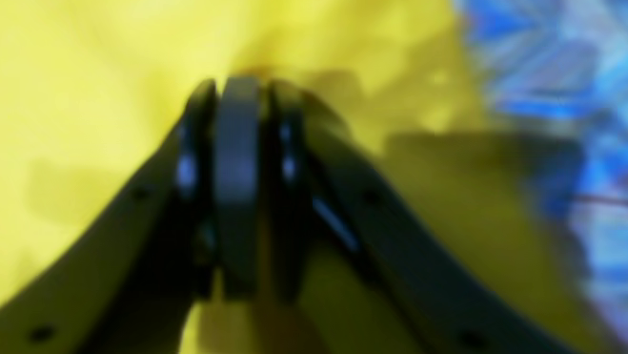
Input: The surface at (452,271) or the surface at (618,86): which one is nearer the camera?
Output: Going with the surface at (452,271).
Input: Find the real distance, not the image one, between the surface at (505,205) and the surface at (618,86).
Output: About 36 millimetres apart.
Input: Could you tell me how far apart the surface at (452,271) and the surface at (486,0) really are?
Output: It's about 75 millimetres.
